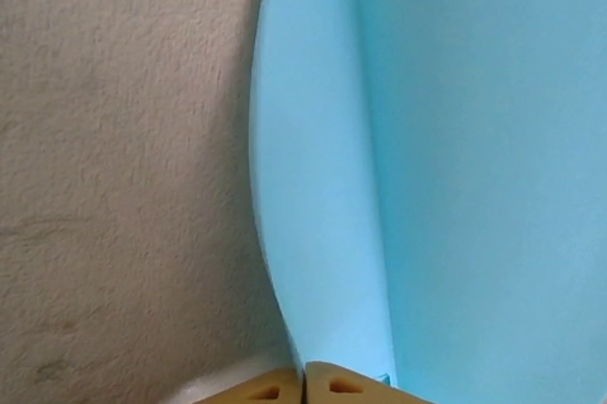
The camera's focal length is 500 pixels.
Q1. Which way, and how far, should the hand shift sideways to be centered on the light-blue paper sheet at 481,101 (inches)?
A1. right: 1.4

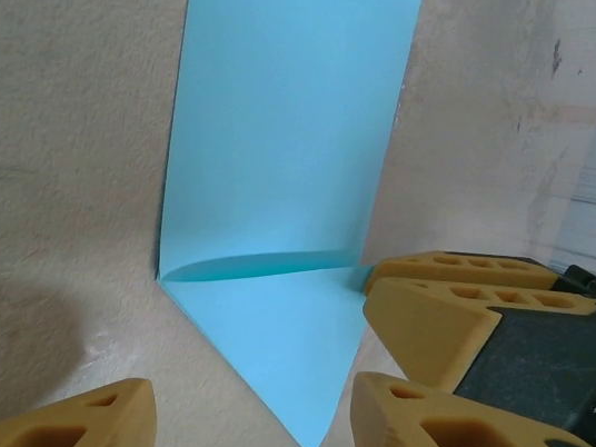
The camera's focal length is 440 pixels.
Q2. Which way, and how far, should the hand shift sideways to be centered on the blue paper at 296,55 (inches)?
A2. right: 0.5

